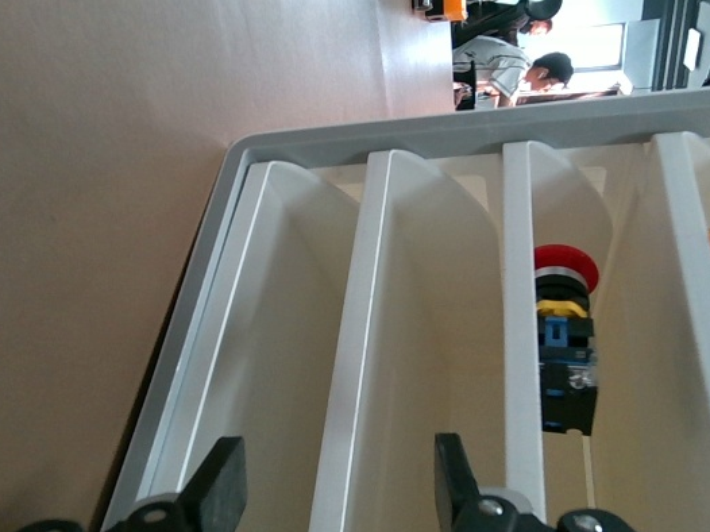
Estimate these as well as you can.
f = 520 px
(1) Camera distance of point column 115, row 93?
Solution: Around 21 cm.
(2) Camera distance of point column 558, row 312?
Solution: Around 21 cm.
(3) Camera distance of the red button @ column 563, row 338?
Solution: Around 20 cm.
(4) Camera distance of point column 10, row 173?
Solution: Around 17 cm.
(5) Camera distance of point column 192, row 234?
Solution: Around 26 cm.
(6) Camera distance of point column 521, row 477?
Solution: Around 17 cm.
